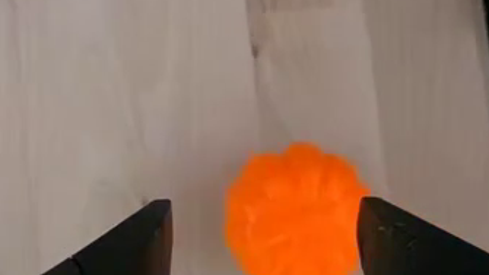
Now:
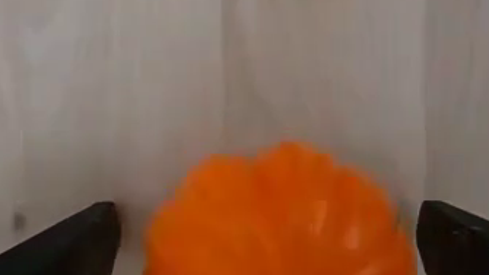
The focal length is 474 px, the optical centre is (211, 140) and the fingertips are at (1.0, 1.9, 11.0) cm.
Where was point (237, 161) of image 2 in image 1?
[270, 156]
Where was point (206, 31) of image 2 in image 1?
[245, 87]
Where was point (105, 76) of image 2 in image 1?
[187, 115]
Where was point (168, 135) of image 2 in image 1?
[227, 145]
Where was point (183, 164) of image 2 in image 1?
[237, 161]
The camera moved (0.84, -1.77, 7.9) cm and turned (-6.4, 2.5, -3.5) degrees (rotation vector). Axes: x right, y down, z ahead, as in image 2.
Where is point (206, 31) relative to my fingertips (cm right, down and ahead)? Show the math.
In image 1: (245, 87)
Lens distortion: small
With the camera's turn undone = (245, 87) rotated by (6.4, -2.5, 3.5) degrees = (230, 34)
Parallax in x = 230 − 206 = 24 px
Pixels from centre = 230 − 211 = 19 px
Depth = (focal length × move right − pixels from centre × move ahead) ÷ parallax = (474 × 0.84 − 19 × 7.9) ÷ 24 = (398.16 − 150.1) ÷ 24 = 248.06 ÷ 24 = 10.3 cm
Right of the camera = (x − centre x) × depth ÷ focal length = (206 − 211) × 10.3 ÷ 474 = -0.1 cm
Down from the camera = (y − centre y) × depth ÷ focal length = (31 − 140) × 10.3 ÷ 474 = -2.4 cm
From the fingertips = (right, down, depth) − fingertips = (-0.1, -2.4, 10.3) − (1.0, 1.9, 11.0) = (-1.1, -4.3, -0.7) cm
Would closing now pinch that exact spot? no
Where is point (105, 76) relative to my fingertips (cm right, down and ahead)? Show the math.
In image 1: (187, 115)
Lens distortion: small
With the camera's turn undone = (187, 115) rotated by (6.4, -2.5, 3.5) degrees = (169, 59)
Parallax in x = 169 − 105 = 64 px
Pixels from centre = 169 − 211 = -42 px
Depth = (focal length × move right − pixels from centre × move ahead) ÷ parallax = (474 × 0.84 − (-42) × 7.9) ÷ 64 = (398.16 − (-331.8)) ÷ 64 = 729.96 ÷ 64 = 11.4 cm
Right of the camera = (x − centre x) × depth ÷ focal length = (105 − 211) × 11.4 ÷ 474 = -2.5 cm
Down from the camera = (y − centre y) × depth ÷ focal length = (76 − 140) × 11.4 ÷ 474 = -1.5 cm
From the fingertips = (right, down, depth) − fingertips = (-2.5, -1.5, 11.4) − (1.0, 1.9, 11.0) = (-3.5, -3.4, 0.4) cm
Would closing now pinch that exact spot? no
